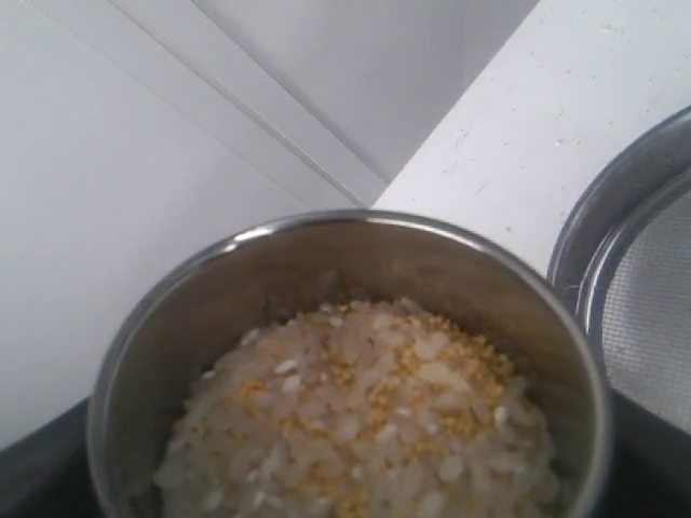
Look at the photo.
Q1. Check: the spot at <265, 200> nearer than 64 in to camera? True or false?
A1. true

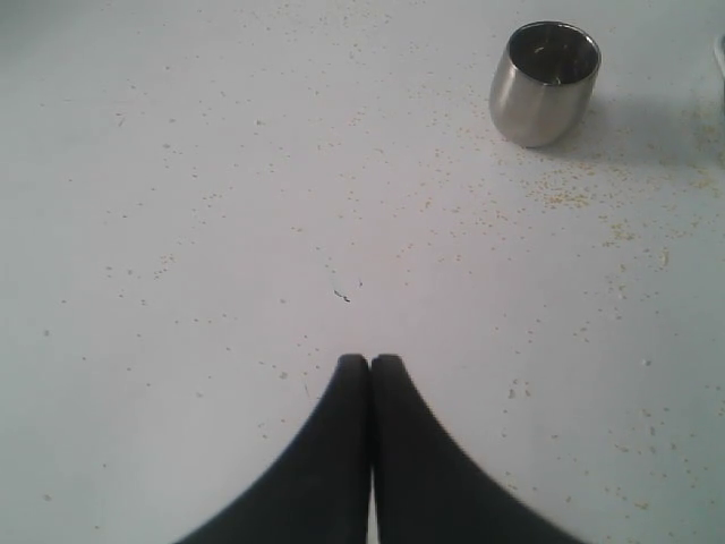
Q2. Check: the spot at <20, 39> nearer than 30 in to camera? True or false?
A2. true

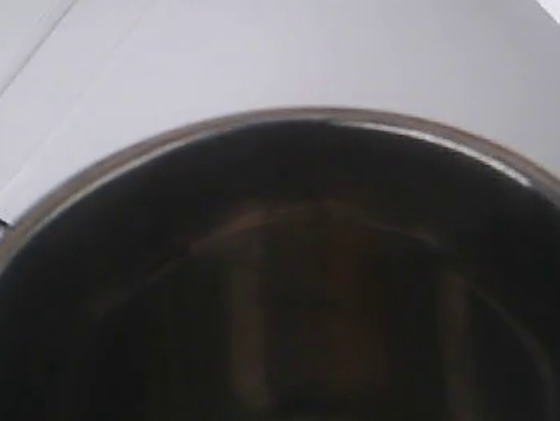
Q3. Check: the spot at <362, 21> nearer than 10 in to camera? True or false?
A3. false

